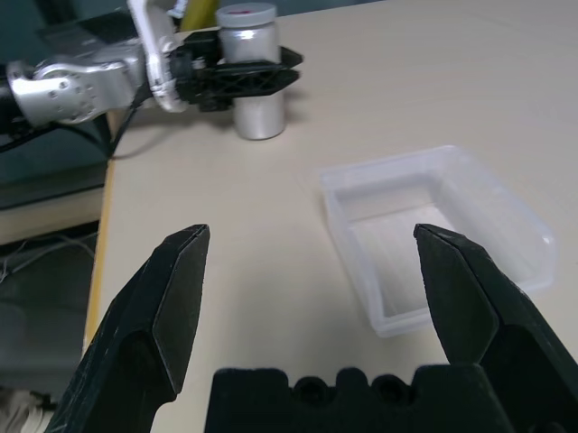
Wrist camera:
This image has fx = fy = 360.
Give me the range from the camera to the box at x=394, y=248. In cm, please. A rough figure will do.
The box at x=394, y=248 lies at roughly 24 cm from the camera.
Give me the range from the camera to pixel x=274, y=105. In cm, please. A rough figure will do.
Pixel x=274, y=105 lies at roughly 35 cm from the camera.
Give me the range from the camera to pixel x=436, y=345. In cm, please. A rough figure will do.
Pixel x=436, y=345 lies at roughly 19 cm from the camera.
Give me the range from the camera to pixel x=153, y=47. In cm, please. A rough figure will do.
Pixel x=153, y=47 lies at roughly 31 cm from the camera.
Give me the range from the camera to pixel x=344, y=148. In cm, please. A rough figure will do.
Pixel x=344, y=148 lies at roughly 34 cm from the camera.
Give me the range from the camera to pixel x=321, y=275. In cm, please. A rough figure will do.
Pixel x=321, y=275 lies at roughly 23 cm from the camera.
